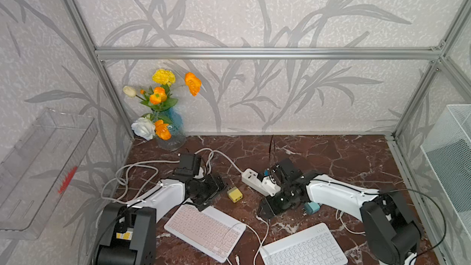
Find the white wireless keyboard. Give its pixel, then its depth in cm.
(298, 258), 87.8 cm
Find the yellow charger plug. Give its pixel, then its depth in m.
(234, 193), 1.016 m
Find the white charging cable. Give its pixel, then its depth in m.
(341, 219), 0.953 m
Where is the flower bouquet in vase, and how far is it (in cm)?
(163, 125), 90.3 cm
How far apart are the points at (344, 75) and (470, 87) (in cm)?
39.3
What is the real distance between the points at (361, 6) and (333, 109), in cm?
41.4
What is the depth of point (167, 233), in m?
0.939
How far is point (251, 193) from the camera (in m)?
1.040
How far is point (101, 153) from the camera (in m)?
1.051
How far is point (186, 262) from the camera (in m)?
0.878
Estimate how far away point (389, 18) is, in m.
0.899
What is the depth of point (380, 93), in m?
1.126
